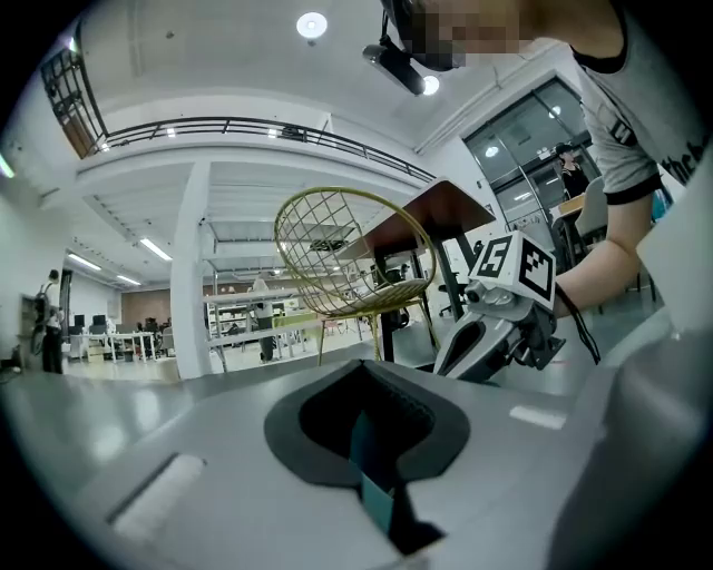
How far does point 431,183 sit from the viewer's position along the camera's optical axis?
1.246ft

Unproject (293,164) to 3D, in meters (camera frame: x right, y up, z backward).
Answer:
(-0.821, 1.491, -1.838)

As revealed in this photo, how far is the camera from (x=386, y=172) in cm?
257.4

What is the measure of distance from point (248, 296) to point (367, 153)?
325.0 cm

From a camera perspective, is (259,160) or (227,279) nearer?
(259,160)

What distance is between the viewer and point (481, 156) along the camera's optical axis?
3291mm

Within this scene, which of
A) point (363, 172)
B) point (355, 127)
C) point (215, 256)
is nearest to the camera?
point (215, 256)

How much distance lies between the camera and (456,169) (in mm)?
3672

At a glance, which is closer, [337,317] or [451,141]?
[337,317]

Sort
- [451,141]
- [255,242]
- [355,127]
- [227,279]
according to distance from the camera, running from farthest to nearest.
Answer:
[227,279], [451,141], [355,127], [255,242]

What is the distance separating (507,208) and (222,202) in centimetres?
597.3

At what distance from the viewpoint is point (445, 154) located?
382.8cm

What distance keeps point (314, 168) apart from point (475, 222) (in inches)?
82.49

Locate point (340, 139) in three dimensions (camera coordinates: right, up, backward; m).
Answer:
(-0.321, 2.617, -2.593)

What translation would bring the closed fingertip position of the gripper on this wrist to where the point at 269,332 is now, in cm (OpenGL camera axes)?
(-86.6, -45.4, -137.8)

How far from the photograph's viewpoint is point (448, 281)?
0.584 metres

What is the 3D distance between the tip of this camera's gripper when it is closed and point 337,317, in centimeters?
37.9

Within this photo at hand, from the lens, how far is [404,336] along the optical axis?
1689 mm

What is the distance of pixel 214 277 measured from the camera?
1687 mm

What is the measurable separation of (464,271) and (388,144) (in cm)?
373.7

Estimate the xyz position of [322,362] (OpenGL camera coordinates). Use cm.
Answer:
(-29.9, -70.3, -133.8)

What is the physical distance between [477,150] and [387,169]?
3290mm

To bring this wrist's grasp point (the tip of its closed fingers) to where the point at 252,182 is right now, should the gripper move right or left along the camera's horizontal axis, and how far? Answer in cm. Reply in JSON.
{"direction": "left", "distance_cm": 159.3}

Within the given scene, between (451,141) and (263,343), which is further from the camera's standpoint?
(451,141)

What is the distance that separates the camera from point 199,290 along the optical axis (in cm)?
121.6

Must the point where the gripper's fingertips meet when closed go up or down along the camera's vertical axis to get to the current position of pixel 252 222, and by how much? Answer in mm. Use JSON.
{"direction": "up", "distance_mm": 683}

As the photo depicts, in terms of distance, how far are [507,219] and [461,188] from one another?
4330 mm
